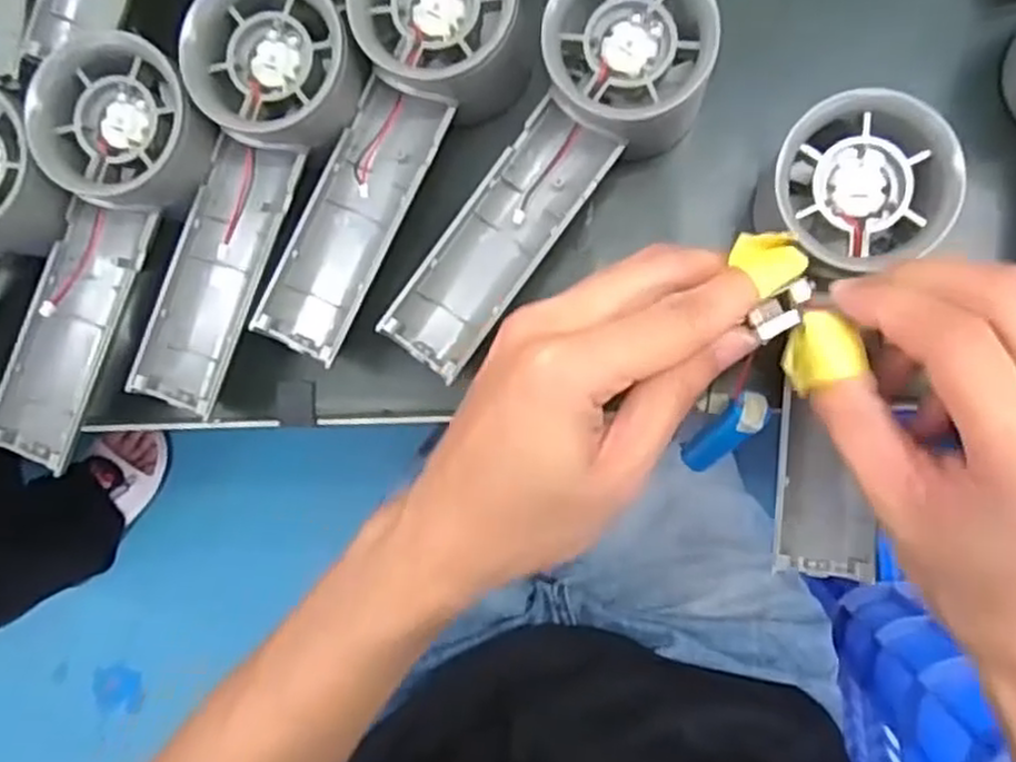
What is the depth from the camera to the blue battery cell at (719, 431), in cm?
30.5
